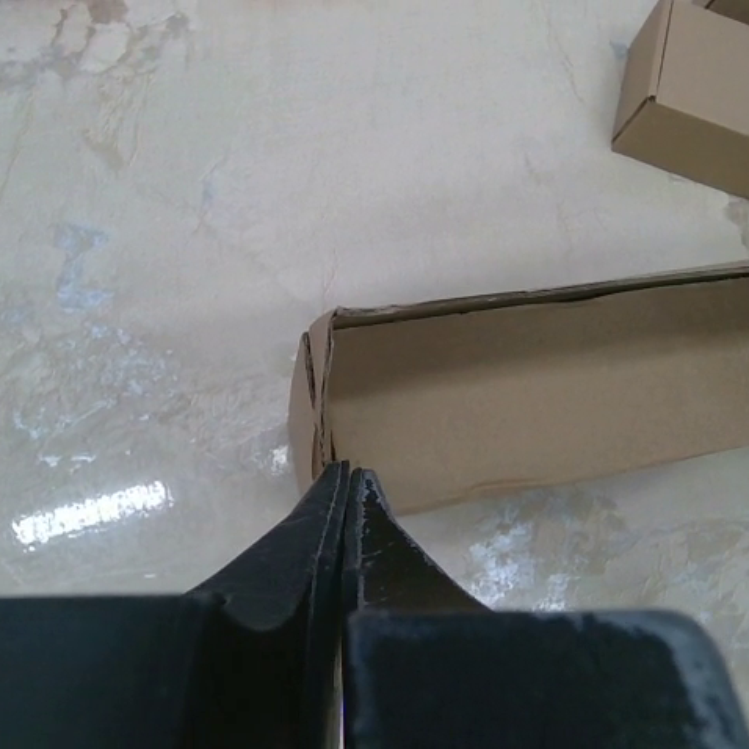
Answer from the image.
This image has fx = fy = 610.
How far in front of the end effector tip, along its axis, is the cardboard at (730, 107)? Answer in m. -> 0.32 m
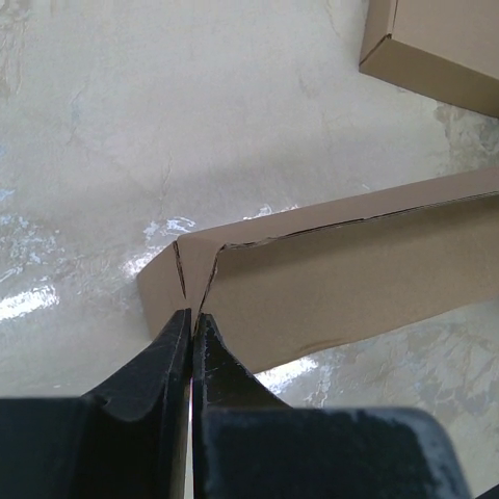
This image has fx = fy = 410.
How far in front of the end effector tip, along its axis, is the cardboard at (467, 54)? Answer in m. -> 0.32 m
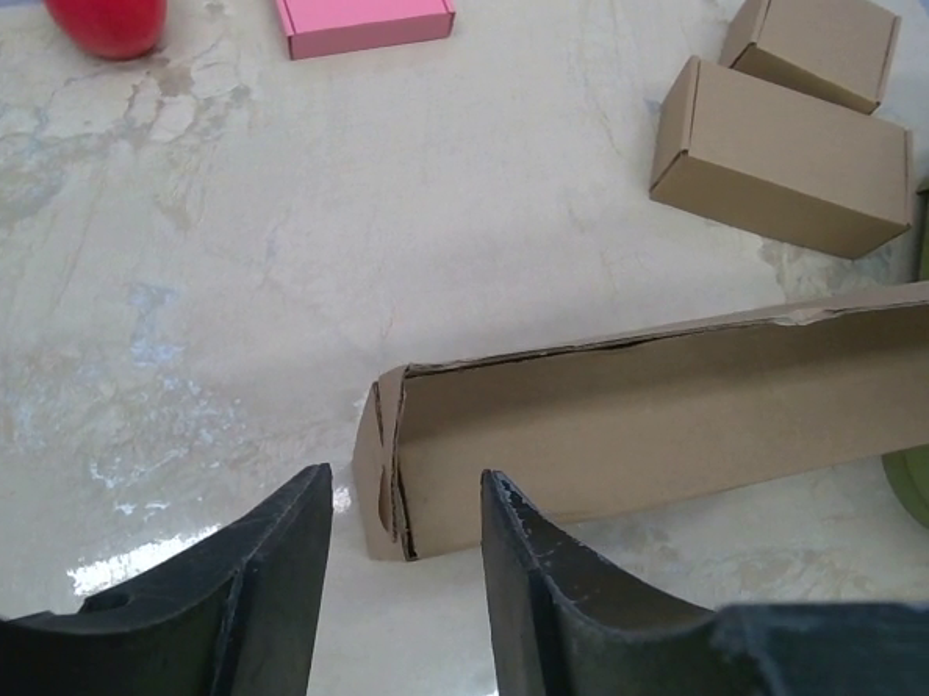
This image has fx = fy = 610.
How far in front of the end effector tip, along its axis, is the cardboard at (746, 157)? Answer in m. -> 0.33 m
